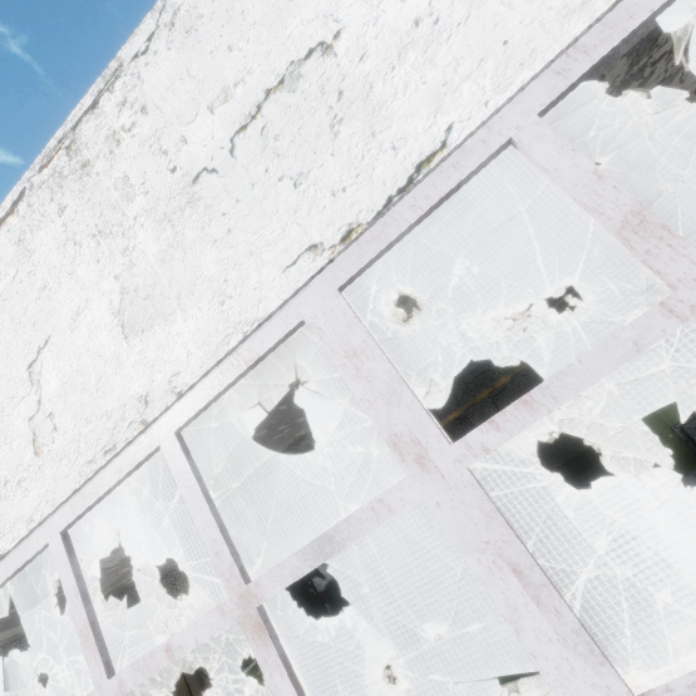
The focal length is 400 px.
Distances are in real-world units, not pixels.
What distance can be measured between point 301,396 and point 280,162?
7344 millimetres

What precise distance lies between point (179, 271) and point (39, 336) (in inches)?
59.3

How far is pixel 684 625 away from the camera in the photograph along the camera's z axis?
236 inches

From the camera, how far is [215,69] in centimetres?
291

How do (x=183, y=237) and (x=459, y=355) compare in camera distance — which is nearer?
(x=183, y=237)

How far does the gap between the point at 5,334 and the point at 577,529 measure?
14.9 m

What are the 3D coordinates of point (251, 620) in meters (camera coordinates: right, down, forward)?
(-0.54, 1.53, 2.17)

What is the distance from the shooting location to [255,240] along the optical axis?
2539mm

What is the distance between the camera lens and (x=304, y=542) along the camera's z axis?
69.6 feet

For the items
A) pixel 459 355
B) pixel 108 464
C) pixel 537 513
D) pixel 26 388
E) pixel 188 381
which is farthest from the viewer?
pixel 459 355

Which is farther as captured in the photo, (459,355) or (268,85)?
(459,355)

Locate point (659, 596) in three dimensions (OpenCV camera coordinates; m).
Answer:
(5.52, 4.42, 7.02)

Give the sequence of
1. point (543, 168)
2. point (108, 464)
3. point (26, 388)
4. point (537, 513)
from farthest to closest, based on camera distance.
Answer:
point (537, 513), point (26, 388), point (108, 464), point (543, 168)

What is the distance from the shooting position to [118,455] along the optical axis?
2.74m

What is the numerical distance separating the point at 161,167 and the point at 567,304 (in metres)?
19.1

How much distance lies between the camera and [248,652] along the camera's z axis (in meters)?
10.2

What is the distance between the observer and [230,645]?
1023 centimetres

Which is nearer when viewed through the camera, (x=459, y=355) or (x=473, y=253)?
(x=473, y=253)

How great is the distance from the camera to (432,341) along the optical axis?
12008mm

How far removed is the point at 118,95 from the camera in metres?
3.29

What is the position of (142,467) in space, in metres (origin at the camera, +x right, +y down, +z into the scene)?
(-1.45, 0.84, 2.75)

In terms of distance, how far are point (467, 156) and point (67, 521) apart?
3566mm

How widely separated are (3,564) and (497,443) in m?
3.82
